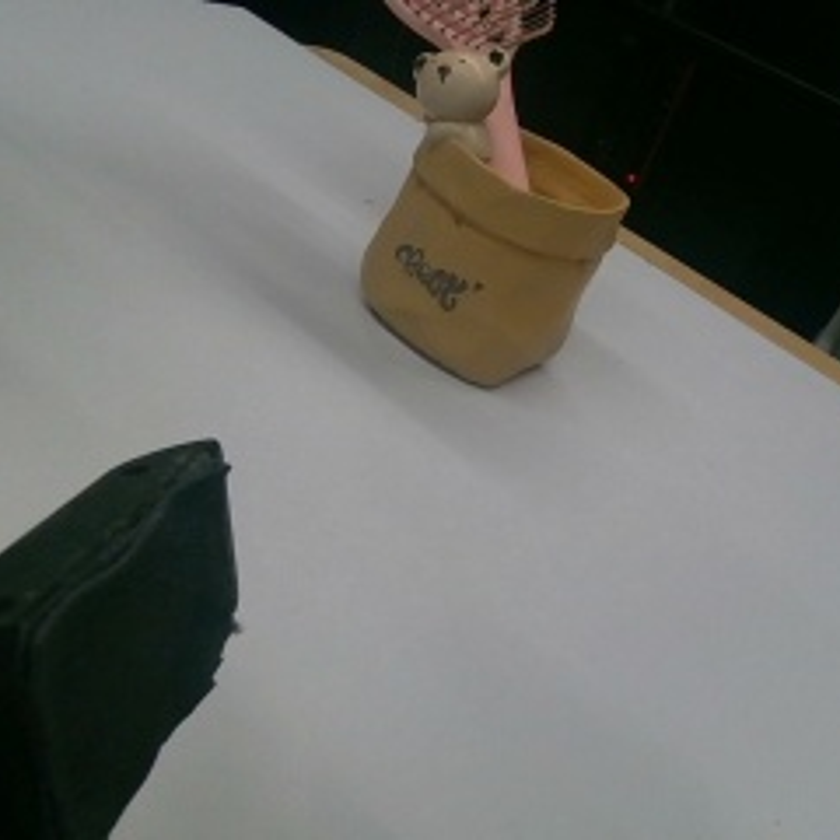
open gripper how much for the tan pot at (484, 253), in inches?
3.0 in or so.
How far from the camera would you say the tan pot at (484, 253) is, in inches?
10.2 in from the camera.
